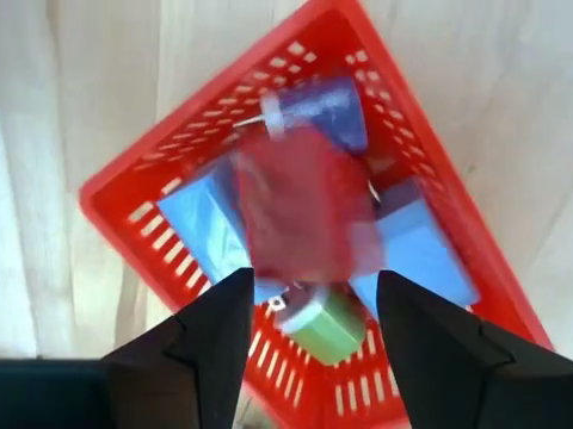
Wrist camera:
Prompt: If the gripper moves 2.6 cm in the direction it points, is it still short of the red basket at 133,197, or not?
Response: yes

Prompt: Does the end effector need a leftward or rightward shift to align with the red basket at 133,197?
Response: left

